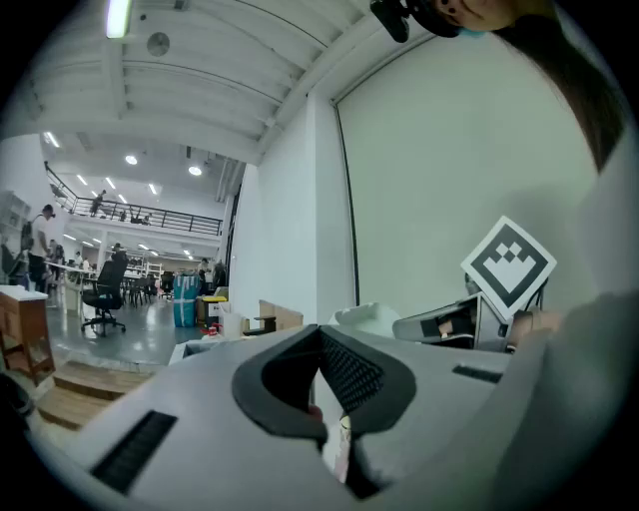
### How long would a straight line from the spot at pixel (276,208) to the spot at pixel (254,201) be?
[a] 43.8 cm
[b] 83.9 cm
[b]

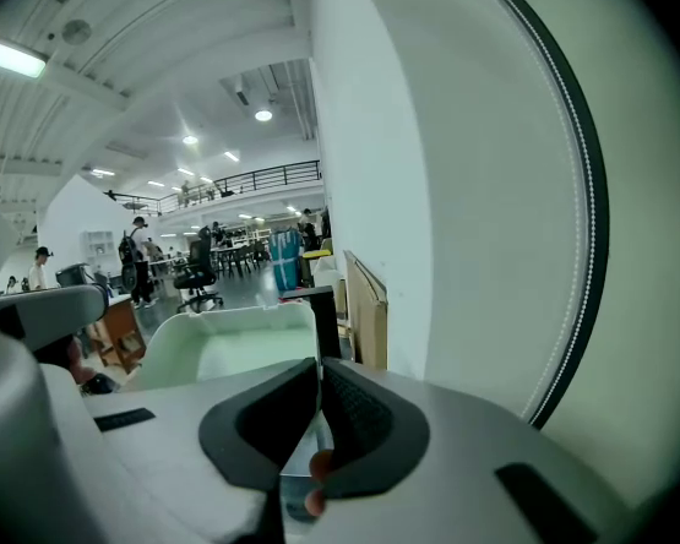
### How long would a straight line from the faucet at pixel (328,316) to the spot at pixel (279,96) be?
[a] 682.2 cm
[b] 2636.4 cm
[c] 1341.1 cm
[a]

